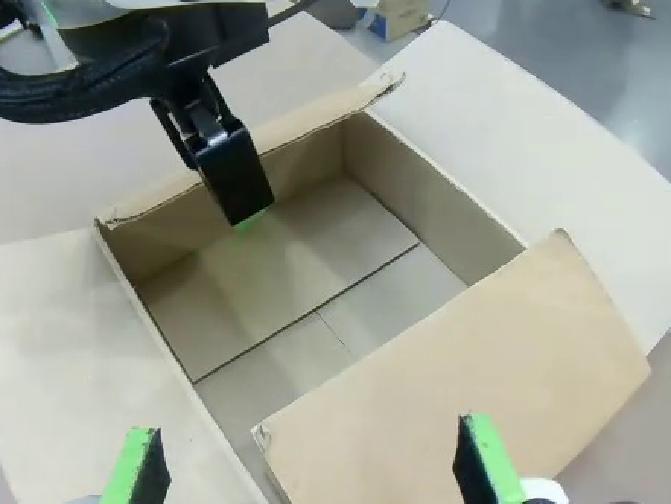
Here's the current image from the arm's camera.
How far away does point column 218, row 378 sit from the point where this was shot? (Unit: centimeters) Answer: 43.5 centimeters
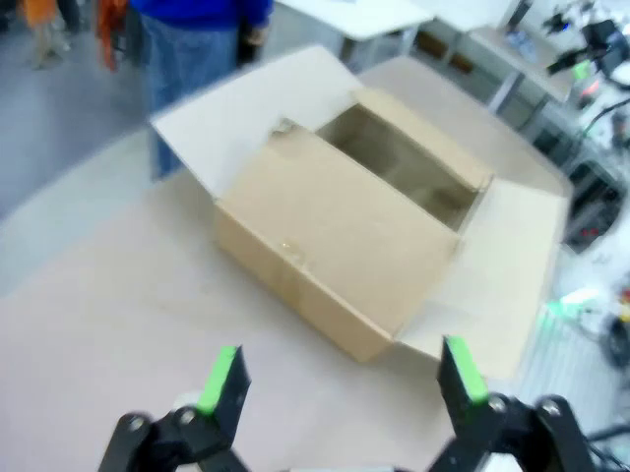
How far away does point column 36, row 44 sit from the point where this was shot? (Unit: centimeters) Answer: 170.0 centimeters
